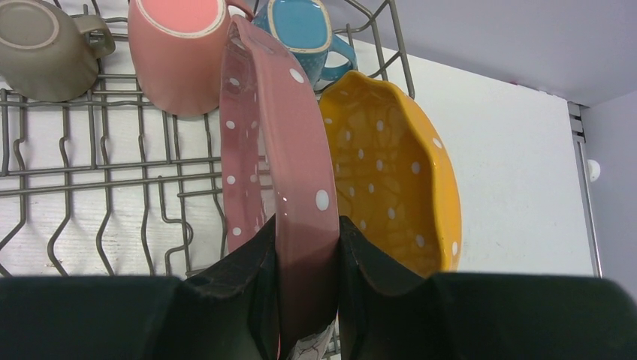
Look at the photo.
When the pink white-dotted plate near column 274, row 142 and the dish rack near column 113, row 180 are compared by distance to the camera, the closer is the pink white-dotted plate.
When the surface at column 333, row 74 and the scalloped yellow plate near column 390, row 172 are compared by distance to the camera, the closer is the scalloped yellow plate near column 390, row 172.
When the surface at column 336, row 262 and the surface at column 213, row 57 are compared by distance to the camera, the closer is the surface at column 336, row 262.
